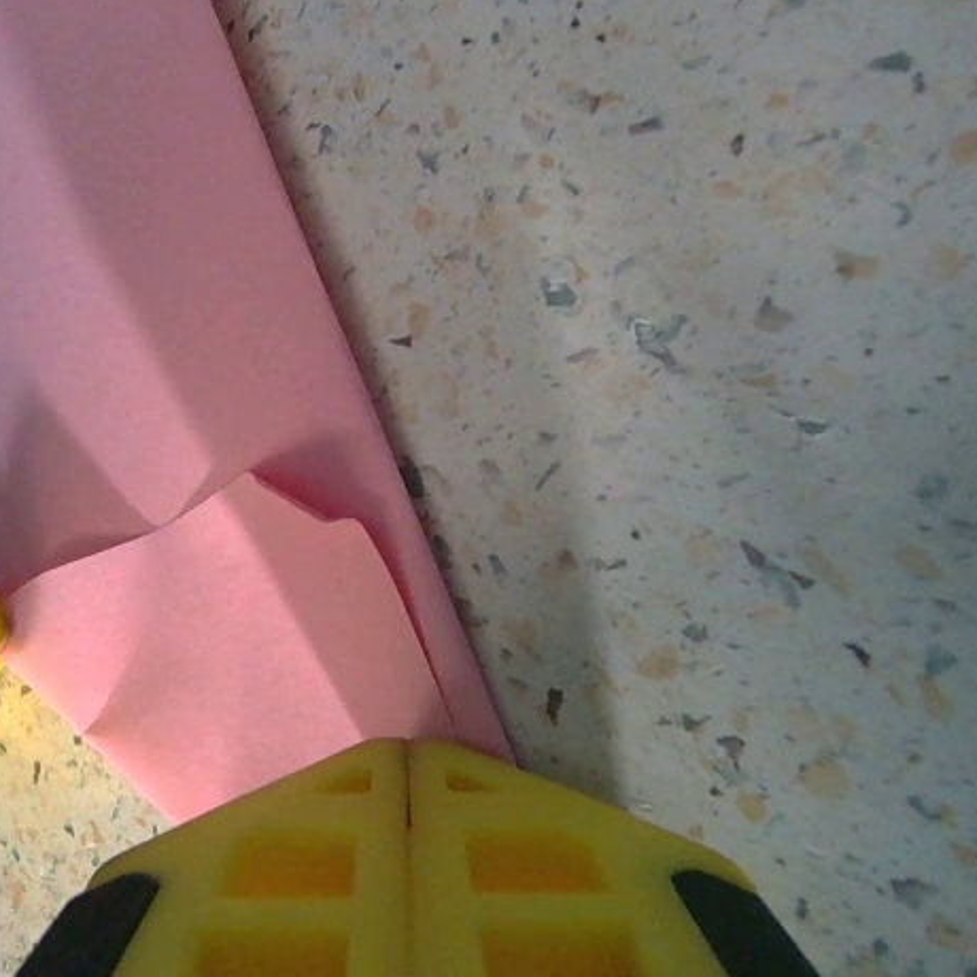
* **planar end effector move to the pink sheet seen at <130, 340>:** Left: 0.04 m and up: 0.04 m
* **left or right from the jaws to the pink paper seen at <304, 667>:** Left
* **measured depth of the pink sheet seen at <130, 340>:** 0.12 m
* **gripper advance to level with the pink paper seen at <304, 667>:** 0.01 m
